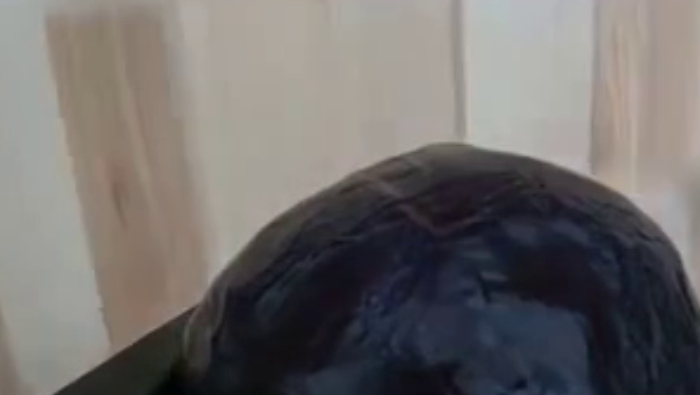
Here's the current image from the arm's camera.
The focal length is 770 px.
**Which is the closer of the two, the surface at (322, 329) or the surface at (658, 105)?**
The surface at (322, 329) is closer to the camera.

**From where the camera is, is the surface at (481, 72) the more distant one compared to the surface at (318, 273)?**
yes

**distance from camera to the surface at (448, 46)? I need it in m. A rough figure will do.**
0.25 meters or so.

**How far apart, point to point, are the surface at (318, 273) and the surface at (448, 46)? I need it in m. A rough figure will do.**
0.20 meters

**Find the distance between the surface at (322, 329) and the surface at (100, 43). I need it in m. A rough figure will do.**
Roughly 0.21 meters.

